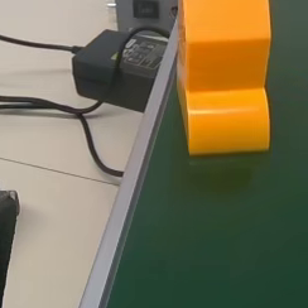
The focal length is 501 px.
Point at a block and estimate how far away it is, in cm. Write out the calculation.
Position in the image: (224, 55)
Edges: (179, 56), (269, 54)
Size in the image = sqrt((269 - 179)^2 + (56 - 54)^2) = 90 px
Real size ≈ 3.6 cm
Depth = focal length * real size / size in the image = 501 * 3.6 / 90 = 20.0 cm
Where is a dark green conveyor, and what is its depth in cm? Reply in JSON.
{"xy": [263, 273], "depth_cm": 16.1}
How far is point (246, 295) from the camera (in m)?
0.155
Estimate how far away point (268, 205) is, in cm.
18.4
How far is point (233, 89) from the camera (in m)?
0.206
